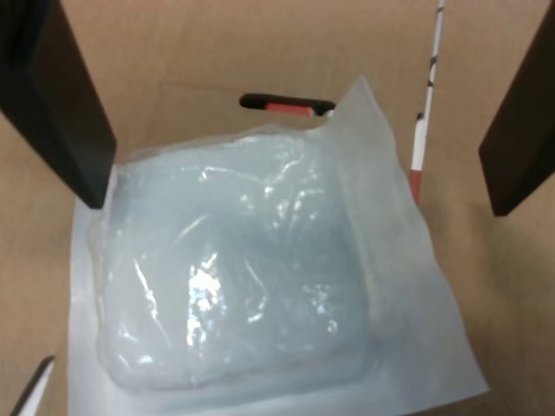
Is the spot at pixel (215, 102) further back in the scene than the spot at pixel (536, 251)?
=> yes
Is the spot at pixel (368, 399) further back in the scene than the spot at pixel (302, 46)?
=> no
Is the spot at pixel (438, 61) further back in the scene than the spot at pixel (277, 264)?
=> yes
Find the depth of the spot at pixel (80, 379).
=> 0.119 m
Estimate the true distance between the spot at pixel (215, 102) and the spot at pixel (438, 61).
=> 0.064 m
